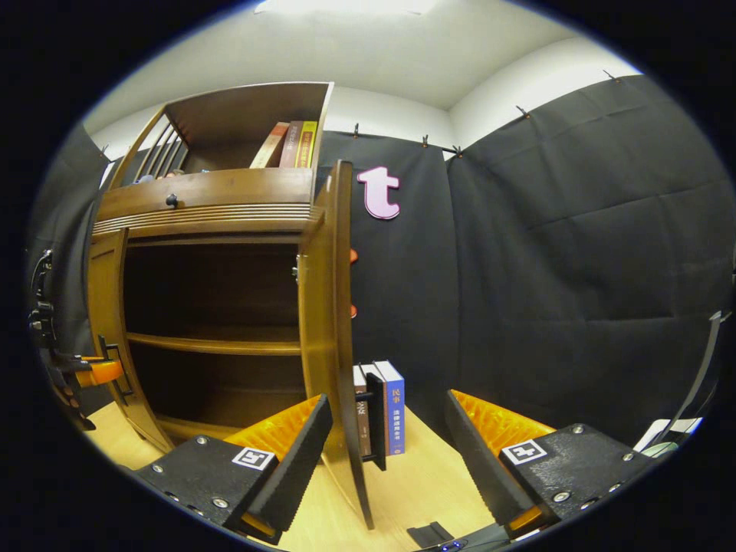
If you measured from the camera, would pixel [481, 123] or pixel [358, 261] be closer? pixel [358, 261]
Which sits further from the lens, pixel [390, 205] or pixel [261, 427]? pixel [390, 205]
By what amount is pixel [432, 256] deeper than pixel [241, 305]? I need it in inches. Digits only. 15
I want to know how far pixel [537, 265] is from the camera. I need it in inches. Digits only. 29
